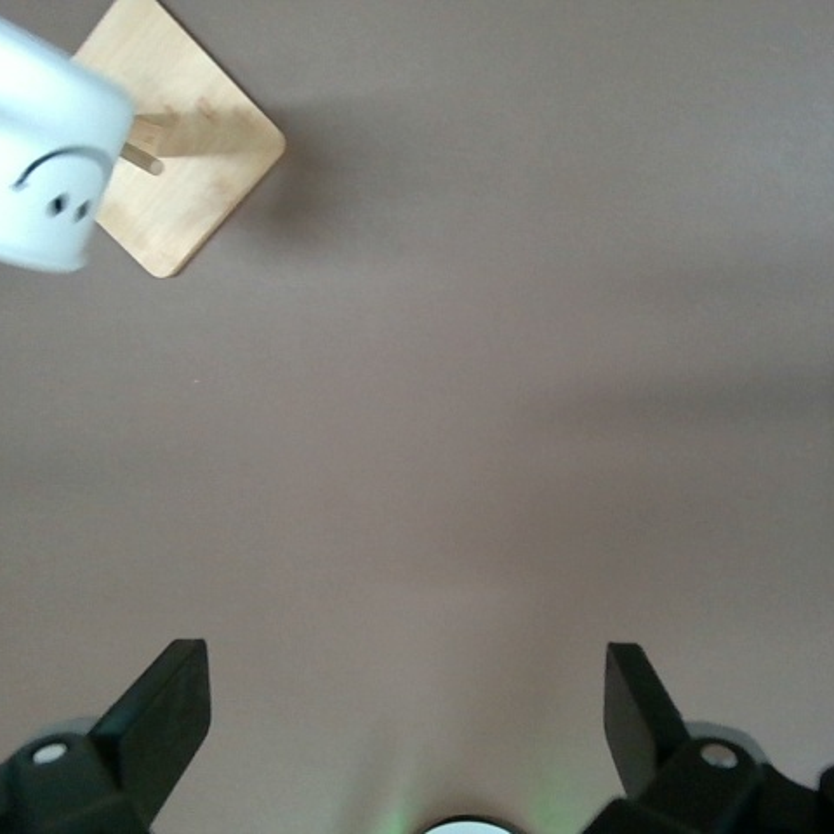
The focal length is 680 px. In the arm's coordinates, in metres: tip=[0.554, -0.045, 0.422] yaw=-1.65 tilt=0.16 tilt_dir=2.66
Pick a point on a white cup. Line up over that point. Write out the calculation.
White cup: pixel (6, 181)
Going straight down, the gripper lands at: (469, 379)
Error right in the picture ≈ -0.184 m
Error up in the picture ≈ 0.136 m
Picture right, in the arm's axes = (cos(yaw), sin(yaw)) = (cos(-1.65), sin(-1.65)) = (-0.079, -0.997)
Picture up, in the arm's axes = (-sin(yaw), cos(yaw)) = (0.997, -0.079)
Move = error right * picture right + error up * picture up = -0.184 * (-0.079, -0.997) + 0.136 * (0.997, -0.079) = (0.150, 0.173) m
Target = tip + move = (0.554, -0.045) + (0.150, 0.173) = (0.704, 0.128) m
Distance to move = sqrt(0.150^2 + 0.173^2) = 0.229 m
Already lined up (within 0.02 m)? 0.229 >= 0.02, so no
